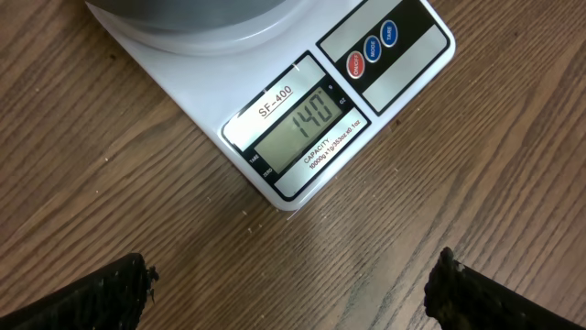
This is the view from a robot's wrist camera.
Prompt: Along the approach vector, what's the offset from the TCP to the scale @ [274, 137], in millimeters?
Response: roughly 84 millimeters

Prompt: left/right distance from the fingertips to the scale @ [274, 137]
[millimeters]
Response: left by 11 millimeters

